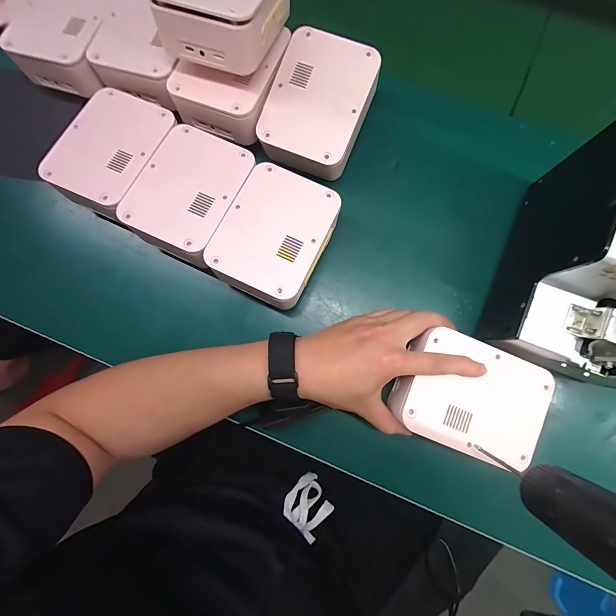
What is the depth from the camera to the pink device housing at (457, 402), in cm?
29.6
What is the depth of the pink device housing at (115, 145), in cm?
35.0
